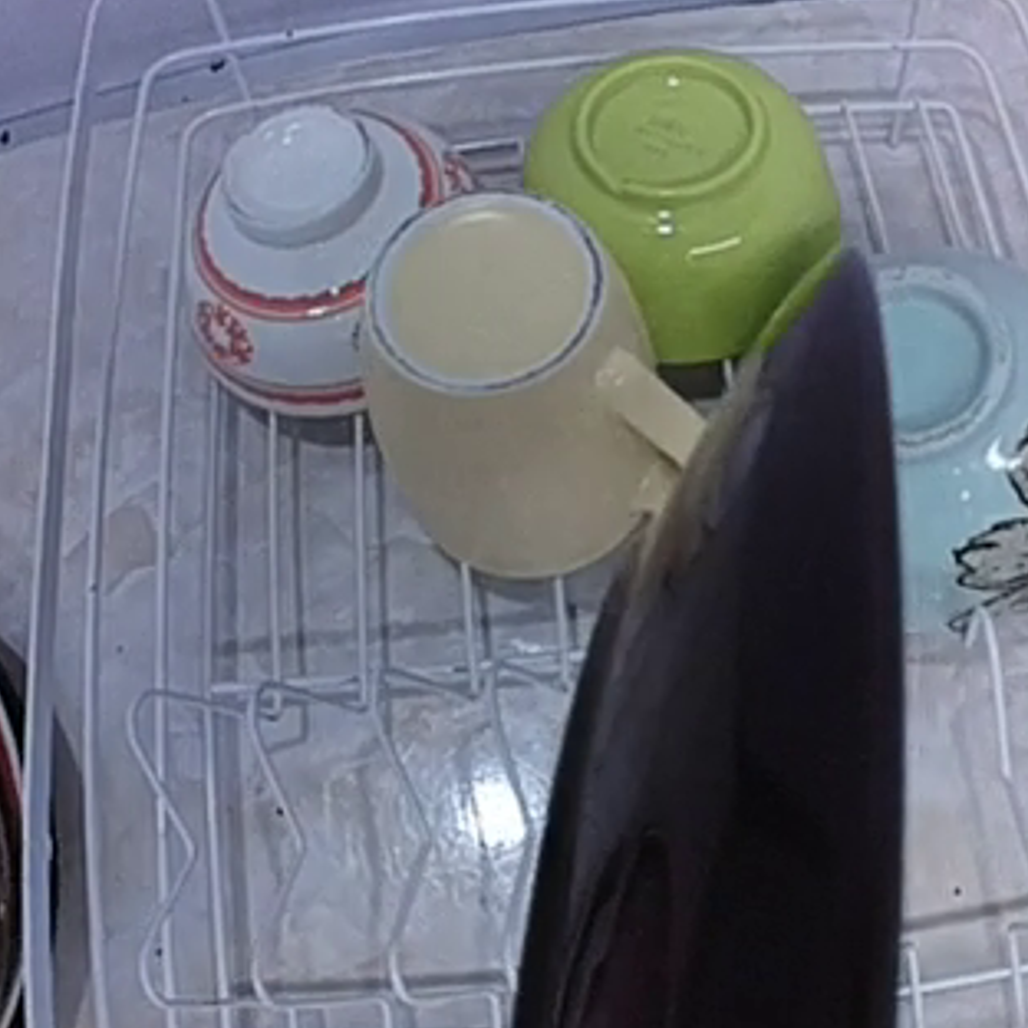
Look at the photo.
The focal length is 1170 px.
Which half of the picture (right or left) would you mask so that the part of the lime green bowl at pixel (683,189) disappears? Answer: Right.
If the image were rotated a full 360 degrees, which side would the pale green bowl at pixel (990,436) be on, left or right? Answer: Right.
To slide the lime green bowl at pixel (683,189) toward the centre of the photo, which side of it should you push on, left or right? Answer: Right.
